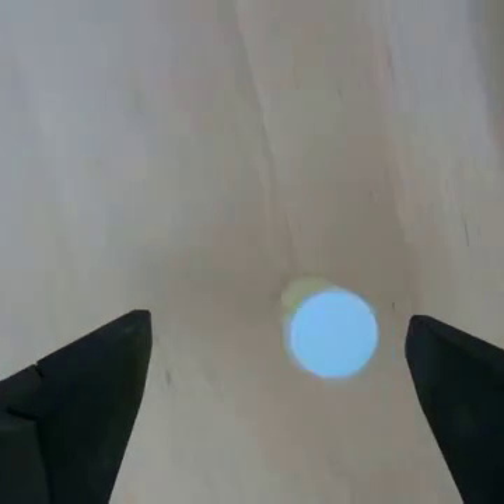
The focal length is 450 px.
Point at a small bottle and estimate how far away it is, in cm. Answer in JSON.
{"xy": [331, 333], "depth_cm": 13.2}
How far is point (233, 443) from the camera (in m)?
0.198
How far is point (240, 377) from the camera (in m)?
0.196
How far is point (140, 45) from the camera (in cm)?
18.7
